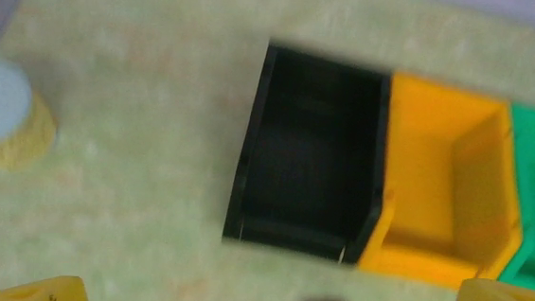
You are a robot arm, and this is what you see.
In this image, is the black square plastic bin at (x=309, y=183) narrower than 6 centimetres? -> Nope
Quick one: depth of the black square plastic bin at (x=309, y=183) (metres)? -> Somewhere near 0.378 metres.
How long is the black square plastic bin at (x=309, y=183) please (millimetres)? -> Around 176 millimetres, longest side.
